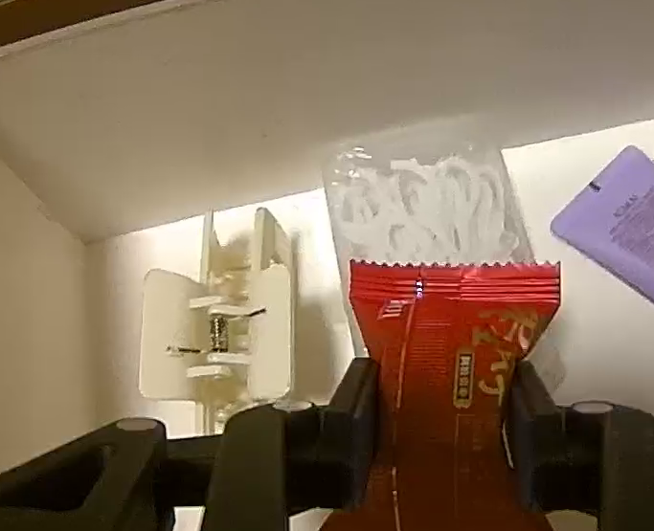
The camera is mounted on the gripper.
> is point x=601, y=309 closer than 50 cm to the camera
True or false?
True.
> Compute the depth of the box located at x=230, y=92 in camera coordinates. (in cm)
18.8
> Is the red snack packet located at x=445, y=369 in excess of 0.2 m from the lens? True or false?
False.
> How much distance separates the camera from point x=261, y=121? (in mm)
202
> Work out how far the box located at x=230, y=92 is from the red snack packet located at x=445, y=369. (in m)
0.095
